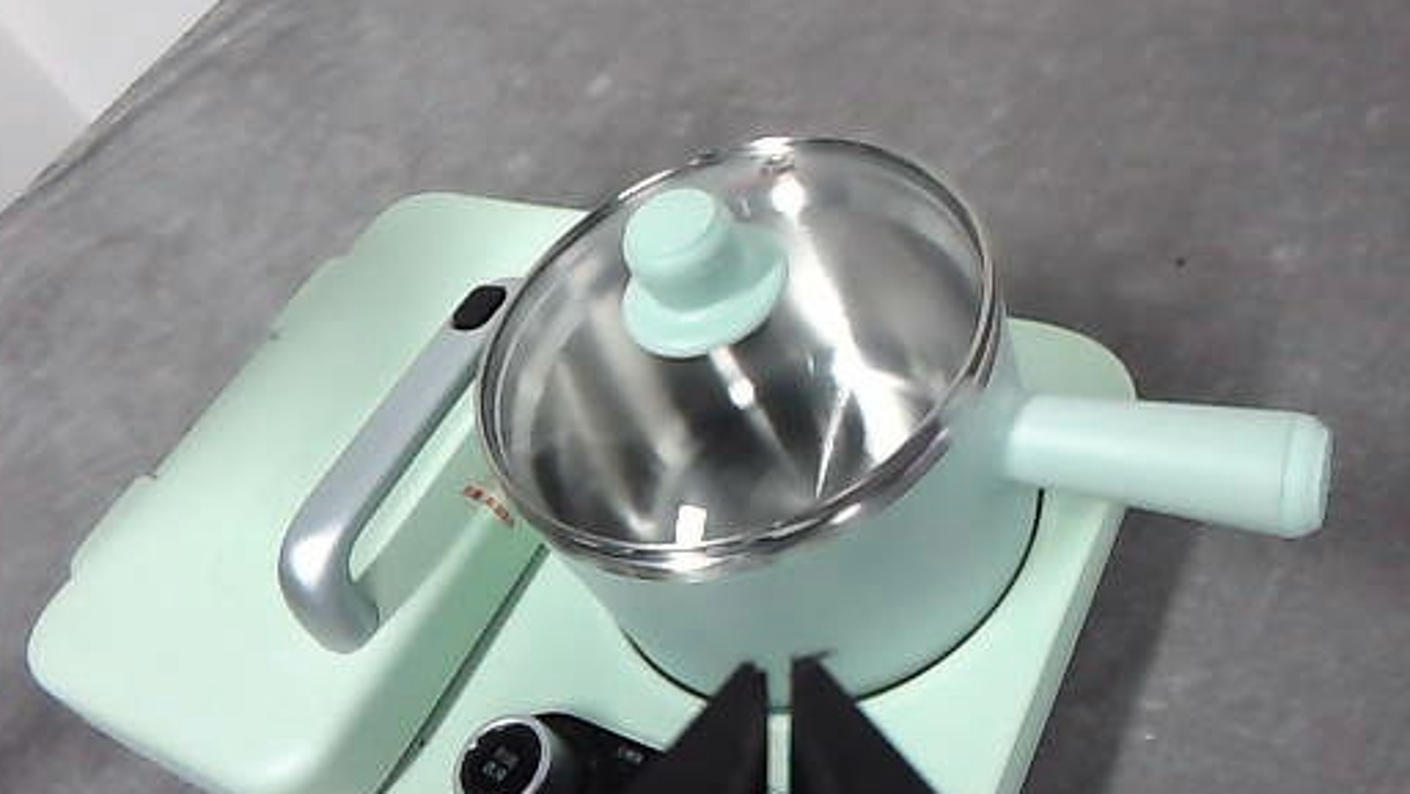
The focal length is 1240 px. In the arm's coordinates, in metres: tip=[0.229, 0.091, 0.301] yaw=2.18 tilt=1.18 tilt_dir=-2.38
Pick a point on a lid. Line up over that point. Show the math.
Lid: pixel (746, 344)
Where the gripper would land: below the image
Offset right in the image: about -0.050 m
Offset up in the image: about 0.186 m
Image right, in the arm's axes = (cos(yaw), sin(yaw)) = (cos(2.18), sin(2.18)) = (-0.572, 0.820)
Image up, in the arm's axes = (-sin(yaw), cos(yaw)) = (-0.820, -0.572)
Move = offset right * image right + offset up * image up = -0.050 * (-0.572, 0.820) + 0.186 * (-0.820, -0.572) = (-0.124, -0.147) m
Target = tip + move = (0.229, 0.091) + (-0.124, -0.147) = (0.105, -0.056) m
Distance to move = sqrt((-0.124)^2 + (-0.147)^2) = 0.192 m
Lined up before the move (within 0.02 m)? 0.192 >= 0.02, so no
